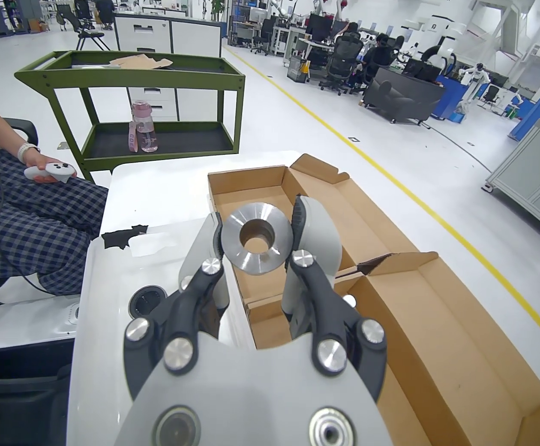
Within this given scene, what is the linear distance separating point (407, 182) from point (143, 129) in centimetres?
225.2

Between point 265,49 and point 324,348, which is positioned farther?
point 265,49

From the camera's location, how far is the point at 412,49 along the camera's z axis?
3124mm

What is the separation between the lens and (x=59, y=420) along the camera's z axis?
41.7cm

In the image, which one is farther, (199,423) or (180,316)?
(180,316)

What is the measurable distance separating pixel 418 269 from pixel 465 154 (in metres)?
3.98

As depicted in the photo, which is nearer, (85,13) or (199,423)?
(199,423)

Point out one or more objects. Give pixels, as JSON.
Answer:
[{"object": "thick metal ring", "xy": [274, 229]}]

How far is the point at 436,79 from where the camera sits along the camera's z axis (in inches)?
127.53

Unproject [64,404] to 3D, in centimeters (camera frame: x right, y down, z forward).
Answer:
(-50.5, 45.0, 44.1)

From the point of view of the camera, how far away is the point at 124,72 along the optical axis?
0.60 metres

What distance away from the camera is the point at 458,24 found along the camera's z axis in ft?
8.34

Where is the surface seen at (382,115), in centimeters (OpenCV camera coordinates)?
(200.6, -192.7, 355.6)

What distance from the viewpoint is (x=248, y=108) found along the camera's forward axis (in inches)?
103.48

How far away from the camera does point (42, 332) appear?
0.46m

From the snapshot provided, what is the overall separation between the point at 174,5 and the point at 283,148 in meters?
5.96

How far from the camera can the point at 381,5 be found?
4.74 metres

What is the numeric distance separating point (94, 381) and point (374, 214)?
676 mm
